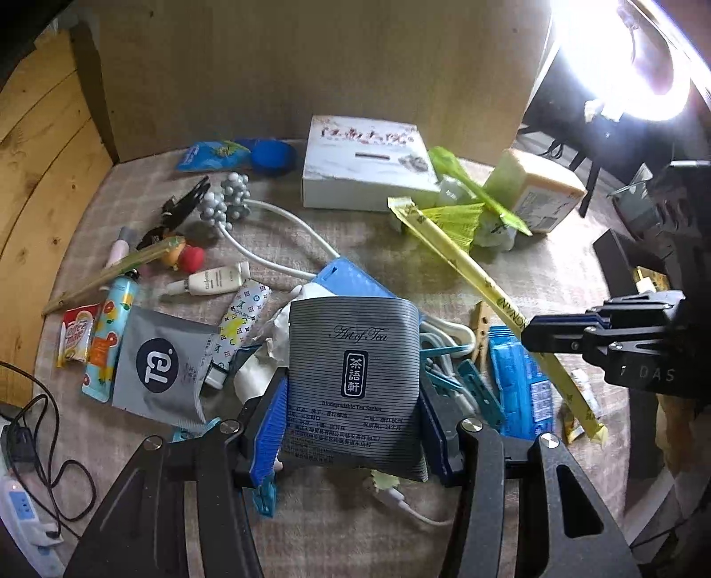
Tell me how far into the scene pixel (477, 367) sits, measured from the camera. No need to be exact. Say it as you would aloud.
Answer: Eighteen centimetres.
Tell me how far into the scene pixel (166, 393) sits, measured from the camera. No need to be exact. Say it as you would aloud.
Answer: Thirteen centimetres.
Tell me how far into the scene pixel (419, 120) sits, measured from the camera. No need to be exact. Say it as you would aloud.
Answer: Twenty-four centimetres.
